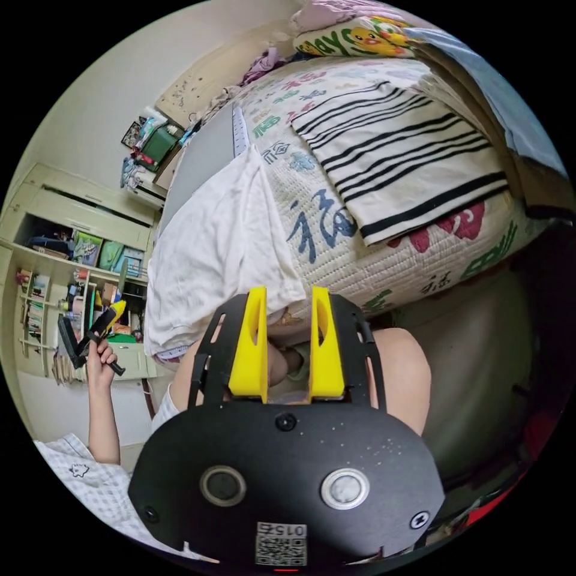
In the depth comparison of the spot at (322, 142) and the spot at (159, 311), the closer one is the spot at (322, 142).
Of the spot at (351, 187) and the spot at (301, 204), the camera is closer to the spot at (351, 187).
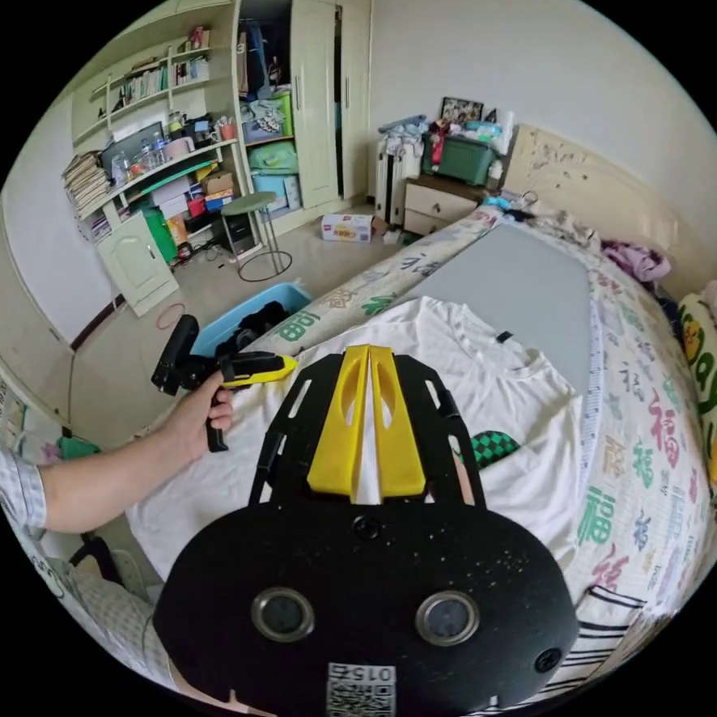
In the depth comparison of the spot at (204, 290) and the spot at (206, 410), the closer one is the spot at (206, 410).
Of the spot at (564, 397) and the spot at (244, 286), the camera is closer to the spot at (564, 397).
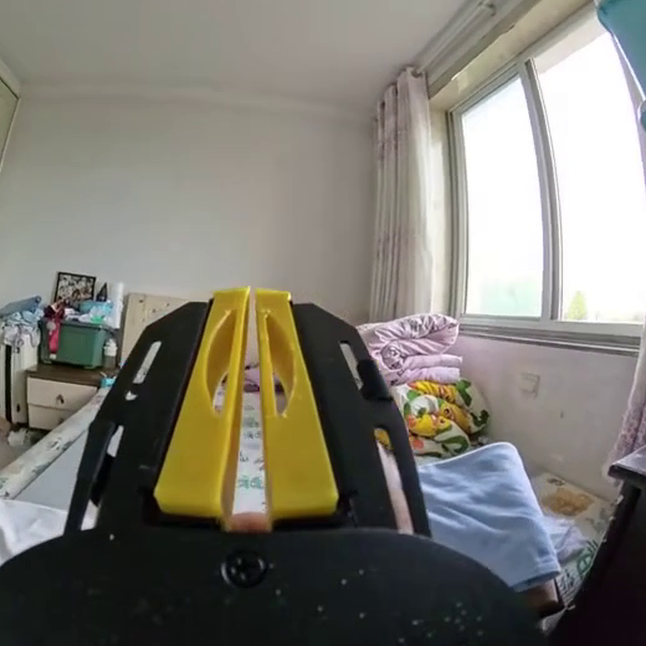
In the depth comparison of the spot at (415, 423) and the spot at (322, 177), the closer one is the spot at (415, 423).
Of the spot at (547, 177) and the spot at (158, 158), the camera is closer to the spot at (547, 177).
